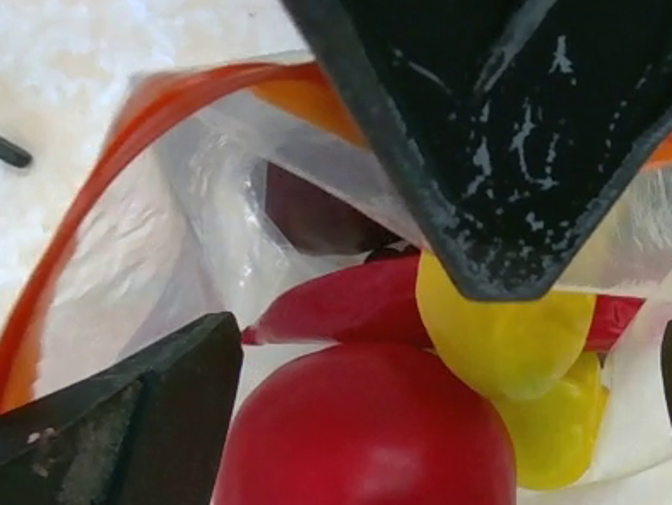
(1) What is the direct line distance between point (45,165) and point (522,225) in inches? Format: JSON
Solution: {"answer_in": 14.5}
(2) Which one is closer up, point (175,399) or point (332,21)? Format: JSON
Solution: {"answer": "point (332,21)"}
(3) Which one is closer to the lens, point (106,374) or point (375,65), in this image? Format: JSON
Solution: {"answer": "point (375,65)"}
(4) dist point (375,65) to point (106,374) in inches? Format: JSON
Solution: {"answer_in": 3.0}
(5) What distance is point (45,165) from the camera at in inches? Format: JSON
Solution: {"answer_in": 15.9}
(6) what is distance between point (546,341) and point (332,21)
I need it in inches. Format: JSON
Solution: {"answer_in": 5.0}
